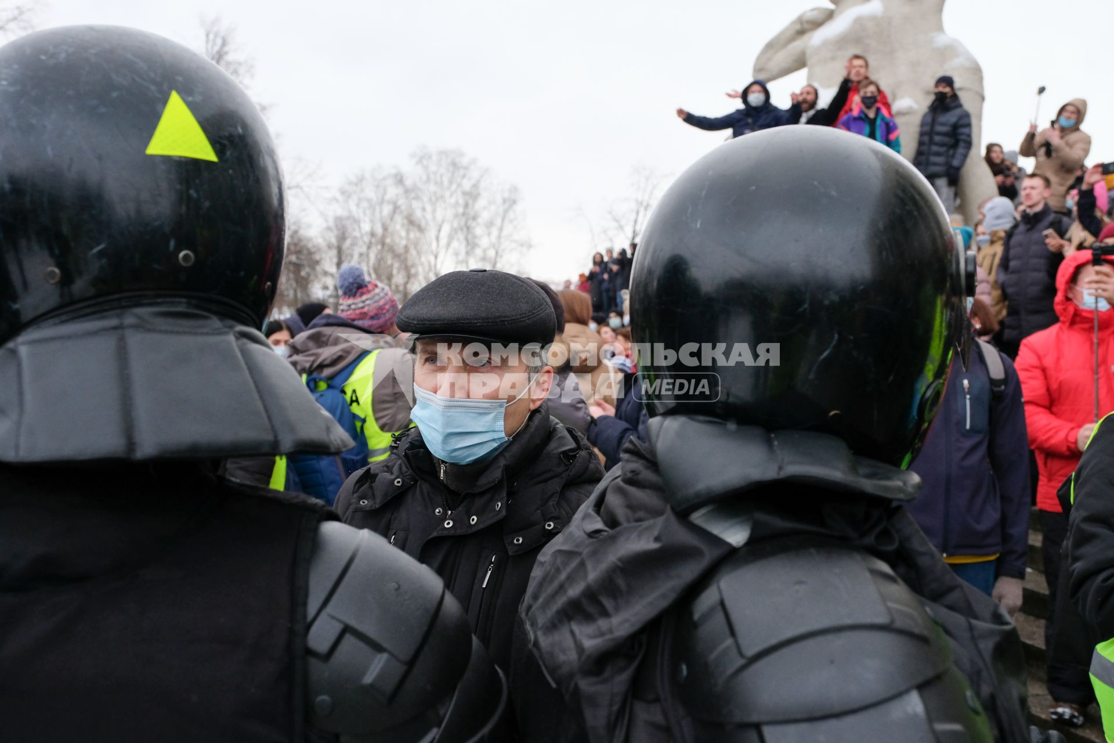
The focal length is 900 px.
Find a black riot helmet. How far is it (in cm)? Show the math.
Pixel: (801, 291)
Edge pixels: (644, 234), (955, 344)
Size in pixels = √((955 − 644)² + (344 − 234)²) = 330 px
Real size ≈ 27.3 cm
Distance from the camera = focal length × real size ÷ size in pixels = 900 × 27.3 ÷ 330 = 74.5 cm
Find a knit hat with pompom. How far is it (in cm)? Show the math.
Pixel: (365, 300)
Edge pixels: (339, 272), (390, 327)
Size in pixels = √((390 − 339)² + (327 − 272)²) = 75 px
Real size ≈ 19.4 cm
Distance from the camera = focal length × real size ÷ size in pixels = 900 × 19.4 ÷ 75 = 232.8 cm
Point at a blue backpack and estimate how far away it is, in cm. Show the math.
Pixel: (343, 462)
Edge pixels: (323, 500), (361, 353)
Size in pixels = √((361 − 323)² + (500 − 353)²) = 152 px
Real size ≈ 32.2 cm
Distance from the camera = focal length × real size ÷ size in pixels = 900 × 32.2 ÷ 152 = 190.7 cm
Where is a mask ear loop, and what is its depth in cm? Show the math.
Pixel: (519, 398)
Edge pixels: (513, 438), (529, 372)
Size in pixels = √((529 − 513)² + (438 − 372)²) = 68 px
Real size ≈ 9.3 cm
Distance from the camera = focal length × real size ÷ size in pixels = 900 × 9.3 ÷ 68 = 123.1 cm
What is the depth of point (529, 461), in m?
1.133
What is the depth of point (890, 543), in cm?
72.4
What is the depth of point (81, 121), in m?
0.684
